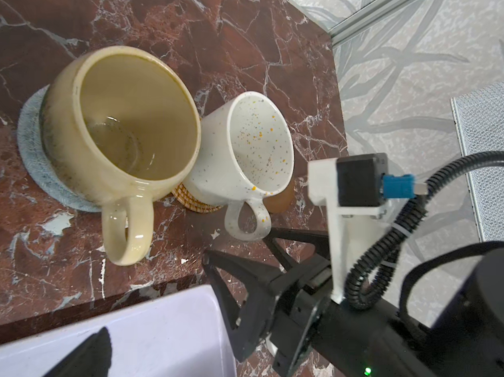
the rattan coaster at pixel (192, 204) horizontal side vs hand ... left
forward distance from the gripper tips along the gripper's pointing direction to the rattan coaster at pixel (192, 204) ... 20.0 cm
fingertip plane to the cream-yellow mug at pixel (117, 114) ... 17.5 cm
the grey-blue coaster at pixel (29, 132) relative offset (hand frame) ... 15.6 cm to the left / 3.5 cm up / 14.3 cm forward
offset from gripper axis to the cream-yellow mug ... 10.0 cm to the left / 4.1 cm up
